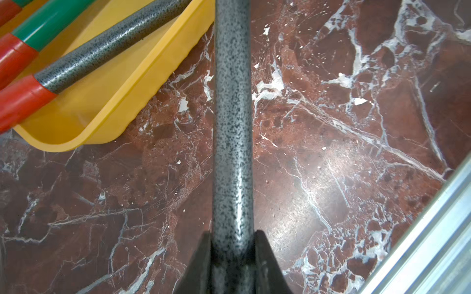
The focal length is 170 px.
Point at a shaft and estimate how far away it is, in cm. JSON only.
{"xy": [233, 273], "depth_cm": 7.8}
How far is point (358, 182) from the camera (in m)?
0.225
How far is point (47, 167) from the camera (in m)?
0.249
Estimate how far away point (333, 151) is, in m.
0.228
